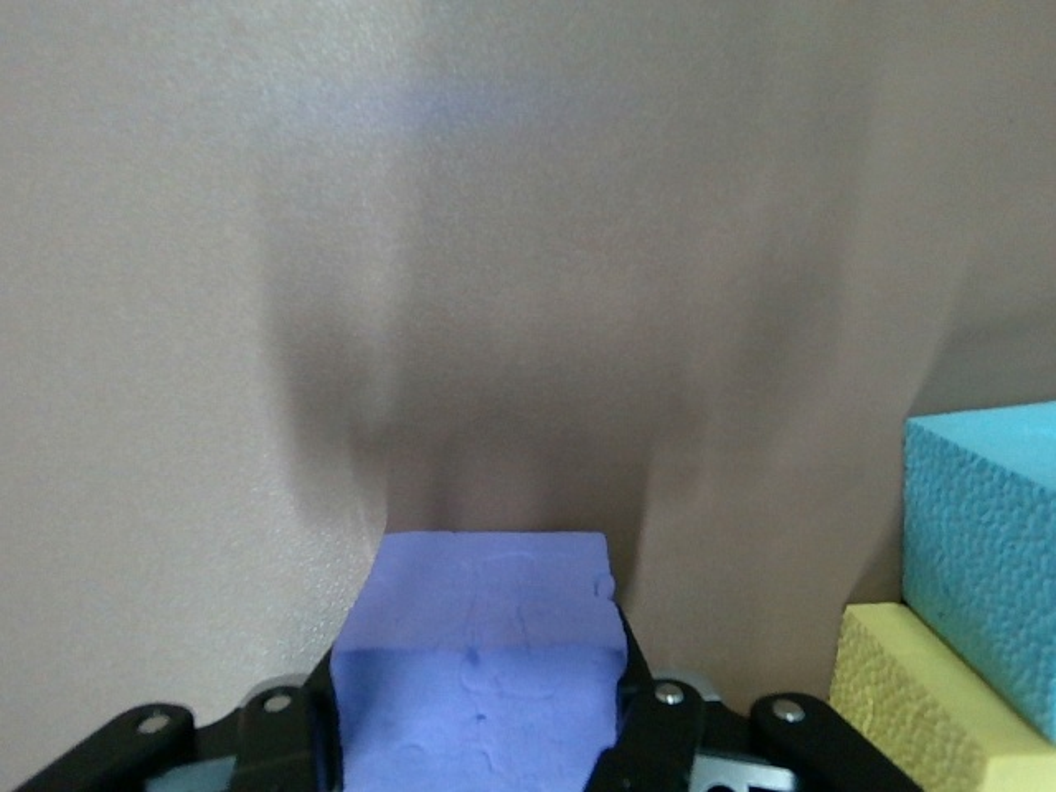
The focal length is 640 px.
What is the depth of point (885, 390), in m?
0.178
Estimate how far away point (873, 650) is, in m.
0.178
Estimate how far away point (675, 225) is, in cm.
16.1
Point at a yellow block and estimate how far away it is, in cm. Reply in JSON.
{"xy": [903, 688], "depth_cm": 16.5}
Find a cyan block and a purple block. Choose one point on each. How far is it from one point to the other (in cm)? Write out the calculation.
Cyan block: pixel (980, 466), depth ~ 15.2 cm
Purple block: pixel (479, 660), depth ~ 11.4 cm
Difference in the image plane ~ 12.1 cm
Depth difference = 15.2 - 11.4 = 3.8 cm
Total distance = sqrt(difference in the image plane**2 + depth difference**2) = sqrt(12.1**2 + 3.8**2) = 12.7 cm
